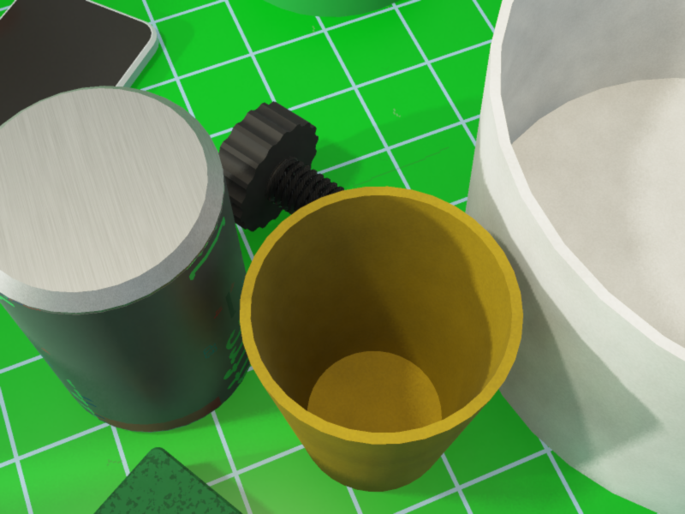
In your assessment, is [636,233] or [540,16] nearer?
[540,16]

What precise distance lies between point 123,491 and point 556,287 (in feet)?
0.499

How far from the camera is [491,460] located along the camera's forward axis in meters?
0.335

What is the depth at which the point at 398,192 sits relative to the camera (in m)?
0.276

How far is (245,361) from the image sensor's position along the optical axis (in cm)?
33.9

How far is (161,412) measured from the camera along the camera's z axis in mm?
320

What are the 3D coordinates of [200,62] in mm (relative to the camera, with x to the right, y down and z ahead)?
(-63, -86, 420)

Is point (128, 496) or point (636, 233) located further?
point (636, 233)

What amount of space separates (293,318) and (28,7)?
0.721ft

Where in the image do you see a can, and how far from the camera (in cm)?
(122, 254), 25.0 cm

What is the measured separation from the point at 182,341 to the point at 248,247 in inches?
3.89

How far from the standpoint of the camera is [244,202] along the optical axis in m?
0.347

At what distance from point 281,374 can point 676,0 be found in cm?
21.4

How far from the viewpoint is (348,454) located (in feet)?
0.860

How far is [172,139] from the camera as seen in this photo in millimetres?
267

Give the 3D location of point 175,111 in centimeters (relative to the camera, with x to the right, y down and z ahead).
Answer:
(-4.8, -4.2, 27.2)

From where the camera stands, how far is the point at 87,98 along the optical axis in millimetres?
274

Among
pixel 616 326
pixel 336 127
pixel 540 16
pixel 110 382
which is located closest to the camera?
pixel 616 326
